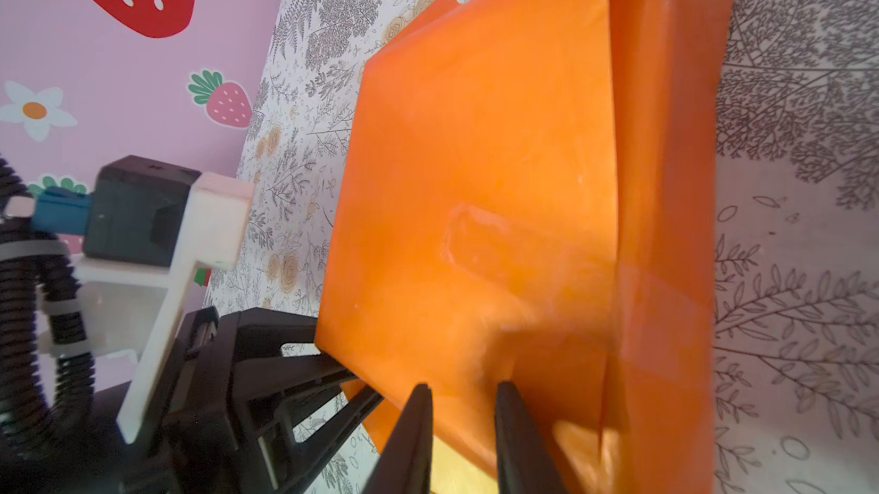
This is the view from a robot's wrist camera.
Q: how far are the fingertips from the glossy orange wrapping paper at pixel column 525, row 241 in m? Answer in JSON.
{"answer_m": 0.044}
